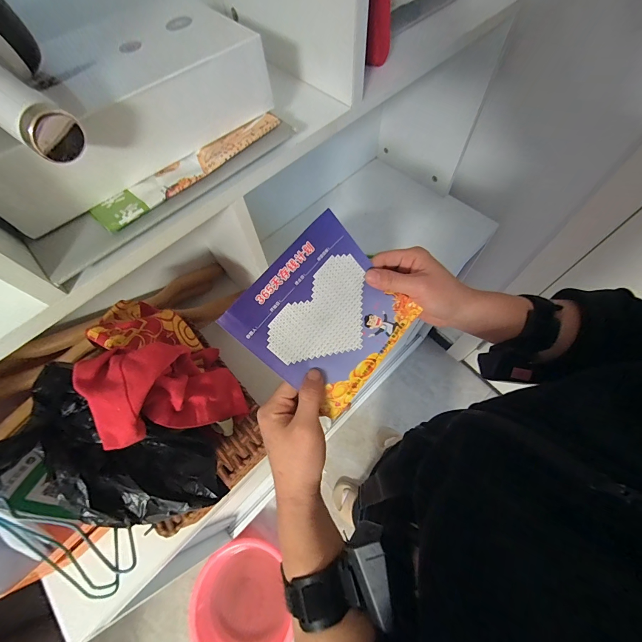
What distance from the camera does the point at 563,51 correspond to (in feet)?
1.72

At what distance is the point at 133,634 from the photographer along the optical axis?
3.447 feet

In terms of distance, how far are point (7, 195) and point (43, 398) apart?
0.830ft

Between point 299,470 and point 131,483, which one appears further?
point 131,483

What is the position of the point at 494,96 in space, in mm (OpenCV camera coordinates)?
(372, -480, 644)

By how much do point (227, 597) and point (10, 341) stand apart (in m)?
1.27

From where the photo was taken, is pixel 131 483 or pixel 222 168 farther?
pixel 131 483

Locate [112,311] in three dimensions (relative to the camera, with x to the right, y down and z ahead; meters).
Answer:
(-0.319, -0.014, 0.466)

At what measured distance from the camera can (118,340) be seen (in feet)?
1.24

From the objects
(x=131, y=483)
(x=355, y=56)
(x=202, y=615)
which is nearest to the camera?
(x=355, y=56)

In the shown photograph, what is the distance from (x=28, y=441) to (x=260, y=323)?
276 millimetres

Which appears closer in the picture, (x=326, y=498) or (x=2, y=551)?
(x=2, y=551)

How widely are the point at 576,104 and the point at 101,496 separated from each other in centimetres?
103.8

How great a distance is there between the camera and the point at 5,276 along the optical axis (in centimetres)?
21.6

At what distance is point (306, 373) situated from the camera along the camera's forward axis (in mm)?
292

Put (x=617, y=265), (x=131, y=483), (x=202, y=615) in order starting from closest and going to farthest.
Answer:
(x=131, y=483), (x=617, y=265), (x=202, y=615)

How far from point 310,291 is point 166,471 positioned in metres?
0.27

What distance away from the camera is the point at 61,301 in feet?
0.84

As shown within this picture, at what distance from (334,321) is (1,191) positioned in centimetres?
27.5

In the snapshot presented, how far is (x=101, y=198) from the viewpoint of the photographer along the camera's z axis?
264mm

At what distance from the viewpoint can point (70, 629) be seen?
18.23 inches

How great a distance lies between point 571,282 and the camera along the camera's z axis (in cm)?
75.5

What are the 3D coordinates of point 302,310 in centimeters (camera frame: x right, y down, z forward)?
(-1.8, -1.0, 29.0)
